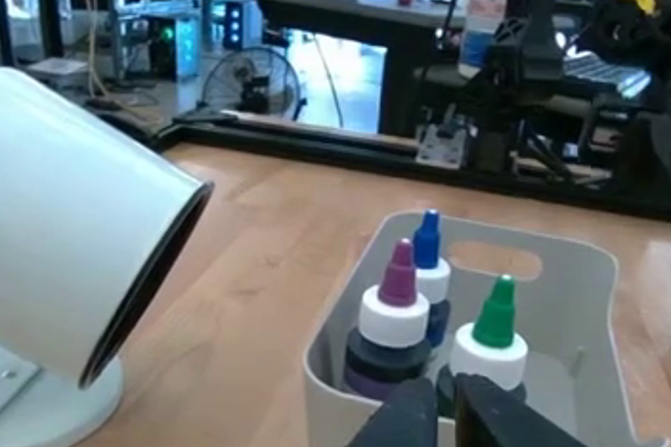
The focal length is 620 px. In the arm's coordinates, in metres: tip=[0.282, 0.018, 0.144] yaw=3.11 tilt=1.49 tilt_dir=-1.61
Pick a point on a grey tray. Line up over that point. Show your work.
Grey tray: pixel (606, 342)
Where the gripper would land: below the picture
Gap right in the picture ≈ 0.122 m
Gap up in the picture ≈ 0.194 m
Picture right, in the arm's axes = (cos(yaw), sin(yaw)) = (cos(3.11), sin(3.11)) = (-1.000, 0.032)
Picture up, in the arm's axes = (-sin(yaw), cos(yaw)) = (-0.032, -1.000)
Move = gap right × picture right + gap up × picture up = 0.122 × (-1.000, 0.032) + 0.194 × (-0.032, -1.000) = (-0.128, -0.190) m
Goal = tip + move = (0.282, 0.018) + (-0.128, -0.190) = (0.154, -0.172) m
Distance to move = √((-0.128)² + (-0.190)²) = 0.229 m
Lined up already (within 0.02 m)? 0.229 ≥ 0.02, so no
